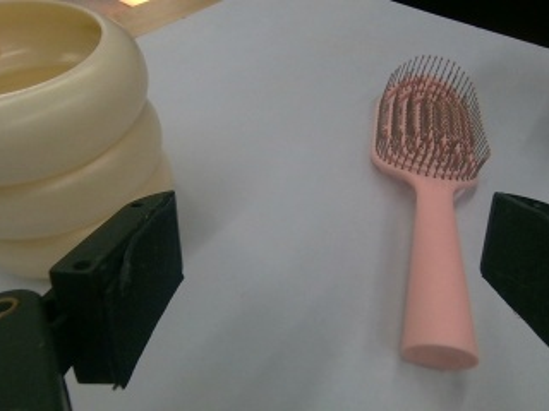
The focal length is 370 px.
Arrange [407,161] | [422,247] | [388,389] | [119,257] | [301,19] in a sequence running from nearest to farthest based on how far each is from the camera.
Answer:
[119,257] < [388,389] < [422,247] < [407,161] < [301,19]

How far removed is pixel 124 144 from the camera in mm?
166

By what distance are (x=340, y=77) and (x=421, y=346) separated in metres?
0.244

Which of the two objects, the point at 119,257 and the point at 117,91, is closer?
the point at 119,257

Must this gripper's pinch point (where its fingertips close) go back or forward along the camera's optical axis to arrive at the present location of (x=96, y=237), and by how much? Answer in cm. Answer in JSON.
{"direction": "back", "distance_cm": 3.4}

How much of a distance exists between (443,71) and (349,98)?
103 mm

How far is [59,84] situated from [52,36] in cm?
6.8

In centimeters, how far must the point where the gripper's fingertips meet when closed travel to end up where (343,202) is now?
12.3

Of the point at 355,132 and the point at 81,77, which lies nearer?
the point at 81,77

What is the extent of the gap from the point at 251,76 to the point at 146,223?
26.5 cm

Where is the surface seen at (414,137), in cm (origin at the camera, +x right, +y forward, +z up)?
(9.4, 24.4, 4.5)

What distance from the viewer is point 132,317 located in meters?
0.077

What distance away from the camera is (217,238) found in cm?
21.2

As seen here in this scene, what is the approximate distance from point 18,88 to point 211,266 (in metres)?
0.132

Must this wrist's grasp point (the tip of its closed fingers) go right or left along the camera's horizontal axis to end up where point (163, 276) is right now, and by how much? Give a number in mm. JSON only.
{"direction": "left", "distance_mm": 42}

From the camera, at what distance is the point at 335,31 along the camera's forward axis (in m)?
0.380

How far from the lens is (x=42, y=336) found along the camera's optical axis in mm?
58

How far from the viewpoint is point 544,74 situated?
0.335m

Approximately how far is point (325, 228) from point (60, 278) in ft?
0.542

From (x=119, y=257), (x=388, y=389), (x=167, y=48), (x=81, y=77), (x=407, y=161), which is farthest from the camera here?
(x=167, y=48)

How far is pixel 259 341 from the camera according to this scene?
0.174 meters

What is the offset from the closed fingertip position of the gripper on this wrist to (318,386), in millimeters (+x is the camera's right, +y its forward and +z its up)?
(4, 51, -77)

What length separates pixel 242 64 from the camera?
33.4 centimetres

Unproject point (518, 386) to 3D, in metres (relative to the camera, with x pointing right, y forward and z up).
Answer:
(0.111, 0.162, -0.082)

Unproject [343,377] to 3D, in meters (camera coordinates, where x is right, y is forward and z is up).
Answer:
(0.031, 0.164, -0.077)

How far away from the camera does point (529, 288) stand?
0.083m

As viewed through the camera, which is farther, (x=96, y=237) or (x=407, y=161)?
(x=407, y=161)
